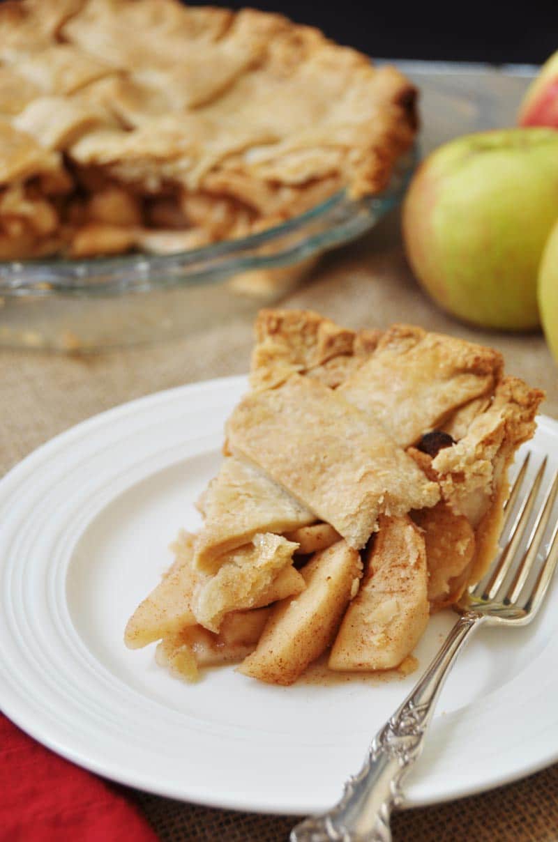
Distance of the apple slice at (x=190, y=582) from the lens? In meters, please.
~0.394 m
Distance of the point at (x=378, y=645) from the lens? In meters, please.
~0.377 m
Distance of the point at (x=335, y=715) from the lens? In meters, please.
~0.368 m
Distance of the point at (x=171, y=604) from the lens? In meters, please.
~0.389 m
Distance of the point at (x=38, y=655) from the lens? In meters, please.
~0.375 m
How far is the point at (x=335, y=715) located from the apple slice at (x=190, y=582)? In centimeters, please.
~5.5 cm
